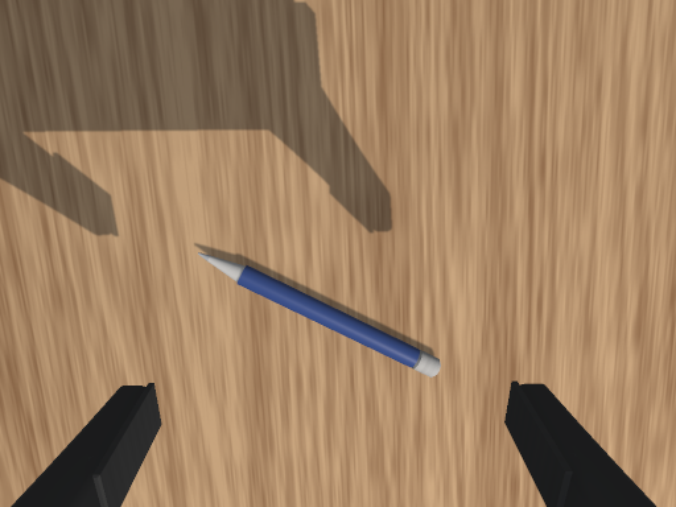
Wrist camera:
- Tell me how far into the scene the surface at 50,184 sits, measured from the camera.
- ~14.2 centimetres.
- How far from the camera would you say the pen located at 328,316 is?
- ~14.6 centimetres.
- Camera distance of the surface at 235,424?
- ~16.1 centimetres.
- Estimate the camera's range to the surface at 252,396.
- ~15.9 centimetres.
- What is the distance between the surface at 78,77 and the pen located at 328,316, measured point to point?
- ~10.8 centimetres.
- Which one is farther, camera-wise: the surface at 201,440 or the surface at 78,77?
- The surface at 201,440.
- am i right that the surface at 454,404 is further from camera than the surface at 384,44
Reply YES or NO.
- YES.
